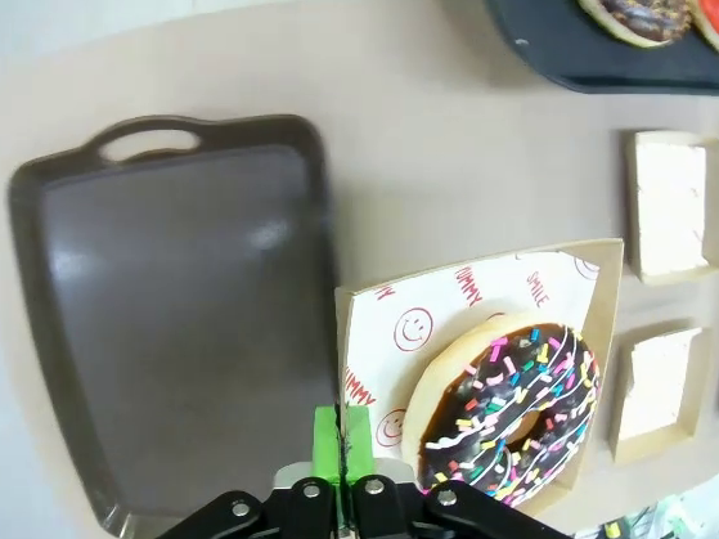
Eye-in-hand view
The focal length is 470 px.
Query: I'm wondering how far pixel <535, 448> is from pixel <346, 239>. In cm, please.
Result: roughly 25.0 centimeters
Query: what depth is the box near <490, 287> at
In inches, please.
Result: The camera is 6.4 inches from the box near <490, 287>.
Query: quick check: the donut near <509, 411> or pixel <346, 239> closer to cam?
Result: The donut near <509, 411>, I think.
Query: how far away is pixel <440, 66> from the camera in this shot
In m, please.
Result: Roughly 0.372 meters.
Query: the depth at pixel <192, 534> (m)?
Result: I'd say 0.084 meters.
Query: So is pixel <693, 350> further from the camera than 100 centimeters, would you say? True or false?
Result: False
